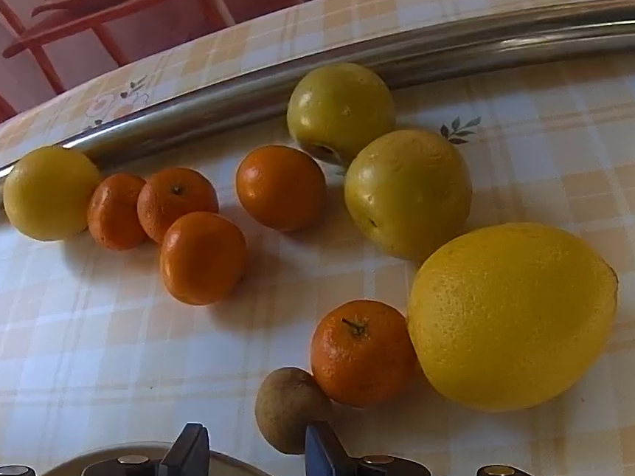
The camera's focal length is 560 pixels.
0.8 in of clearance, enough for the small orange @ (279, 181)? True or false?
False
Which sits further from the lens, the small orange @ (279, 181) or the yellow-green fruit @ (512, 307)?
Farther: the small orange
